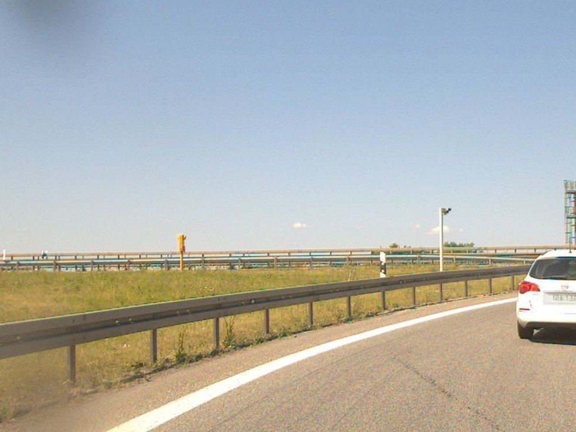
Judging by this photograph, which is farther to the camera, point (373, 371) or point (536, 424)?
point (373, 371)

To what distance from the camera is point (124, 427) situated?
25.6ft

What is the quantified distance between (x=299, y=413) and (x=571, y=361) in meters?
5.43

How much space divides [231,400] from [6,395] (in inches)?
89.7

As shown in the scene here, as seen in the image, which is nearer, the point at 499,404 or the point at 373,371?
the point at 499,404

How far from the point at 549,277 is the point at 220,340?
17.1ft

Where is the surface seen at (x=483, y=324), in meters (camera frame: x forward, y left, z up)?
(17.78, -3.75, -1.99)

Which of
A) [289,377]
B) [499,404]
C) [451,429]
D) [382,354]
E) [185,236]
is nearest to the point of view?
[451,429]

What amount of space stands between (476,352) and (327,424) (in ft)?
19.0

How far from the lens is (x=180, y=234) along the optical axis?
51.3 m

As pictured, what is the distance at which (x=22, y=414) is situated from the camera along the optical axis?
8.39m

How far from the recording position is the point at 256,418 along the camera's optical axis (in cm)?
828

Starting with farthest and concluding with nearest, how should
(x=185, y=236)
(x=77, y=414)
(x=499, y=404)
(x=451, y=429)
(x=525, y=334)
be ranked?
1. (x=185, y=236)
2. (x=525, y=334)
3. (x=499, y=404)
4. (x=77, y=414)
5. (x=451, y=429)

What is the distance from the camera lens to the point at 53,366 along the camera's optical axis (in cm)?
1188

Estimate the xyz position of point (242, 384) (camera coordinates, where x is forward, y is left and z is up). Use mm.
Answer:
(10234, 485, -1740)

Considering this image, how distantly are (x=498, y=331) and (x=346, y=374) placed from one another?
255 inches

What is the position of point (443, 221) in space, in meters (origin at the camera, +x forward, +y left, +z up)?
(29.99, -5.01, -0.18)

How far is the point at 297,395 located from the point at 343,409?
2.93 ft

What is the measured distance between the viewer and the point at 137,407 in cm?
872

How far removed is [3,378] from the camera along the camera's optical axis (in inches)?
435

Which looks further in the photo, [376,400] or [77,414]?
[376,400]

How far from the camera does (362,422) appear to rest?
8.03m

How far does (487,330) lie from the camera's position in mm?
16597
